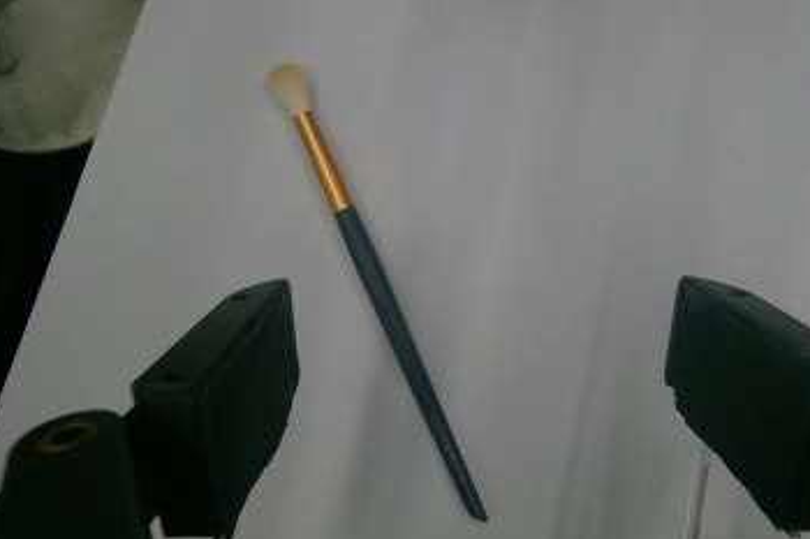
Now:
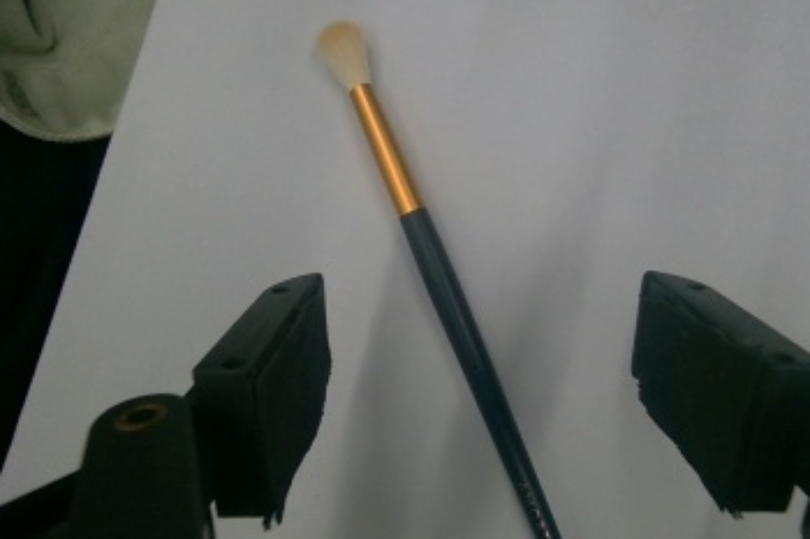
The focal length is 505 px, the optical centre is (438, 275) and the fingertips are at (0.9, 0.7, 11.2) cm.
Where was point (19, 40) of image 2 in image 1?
out of view
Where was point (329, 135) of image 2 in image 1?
[278, 151]
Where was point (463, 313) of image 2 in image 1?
[392, 304]
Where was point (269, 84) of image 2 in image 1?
[228, 109]
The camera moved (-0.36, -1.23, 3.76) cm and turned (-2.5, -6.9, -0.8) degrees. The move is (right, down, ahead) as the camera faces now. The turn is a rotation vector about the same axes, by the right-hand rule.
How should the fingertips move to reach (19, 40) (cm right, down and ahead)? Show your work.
In image 1: out of view, so can't triangulate
Estimated depth ~ 20.2 cm
Right of the camera ~ -16.9 cm
Down from the camera ~ -9.5 cm
From the fingertips = (right, down, depth) - fingertips = (-16.9, -9.5, 20.2) - (0.9, 0.7, 11.2) = (-17.8, -10.2, 9.0) cm
Between the fingers? no
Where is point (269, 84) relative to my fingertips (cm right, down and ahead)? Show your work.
In image 1: (228, 109)
Lens distortion: small
With the camera's turn undone = (228, 109) rotated by (2.5, 6.9, 0.8) degrees = (296, 89)
Parallax in x = 296 - 269 = 27 px
Pixels from centre = 296 - 438 = -142 px
Depth = (focal length * move right - pixels from centre * move ahead) / parallax = (505 * (-0.36) - (-142) * 3.76) / 27 = (-181.8 - (-533.92)) / 27 = 352.12 / 27 = 13.0 cm
Right of the camera = (x - centre x) * depth / focal length = (269 - 438) * 13.0 / 505 = -4.4 cm
Down from the camera = (y - centre y) * depth / focal length = (84 - 275) * 13.0 / 505 = -4.9 cm
From the fingertips = (right, down, depth) - fingertips = (-4.4, -4.9, 13.0) - (0.9, 0.7, 11.2) = (-5.3, -5.6, 1.8) cm
Between the fingers? no
